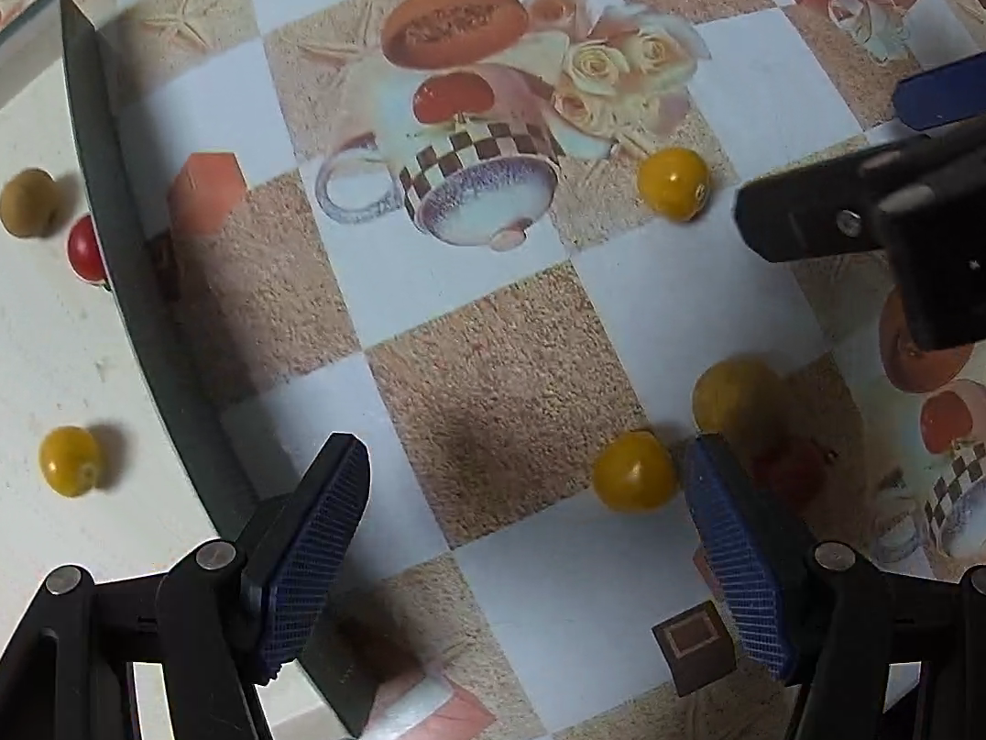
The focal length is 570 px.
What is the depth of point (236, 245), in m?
0.161
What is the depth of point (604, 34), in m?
0.188
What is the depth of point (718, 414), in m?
0.138
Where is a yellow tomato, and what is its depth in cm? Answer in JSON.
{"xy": [635, 477], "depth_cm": 13.6}
